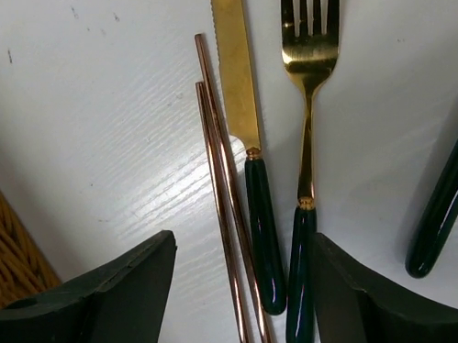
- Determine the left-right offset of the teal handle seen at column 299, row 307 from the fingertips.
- 0.029 m to the right
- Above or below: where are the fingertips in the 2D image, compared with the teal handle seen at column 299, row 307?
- above
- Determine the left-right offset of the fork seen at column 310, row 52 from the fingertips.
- 0.029 m to the right
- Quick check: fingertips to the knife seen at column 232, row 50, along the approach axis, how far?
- 0.070 m
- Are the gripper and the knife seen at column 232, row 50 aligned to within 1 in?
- nope
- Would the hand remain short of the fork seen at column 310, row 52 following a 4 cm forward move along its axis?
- yep
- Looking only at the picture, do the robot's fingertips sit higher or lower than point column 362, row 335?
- higher
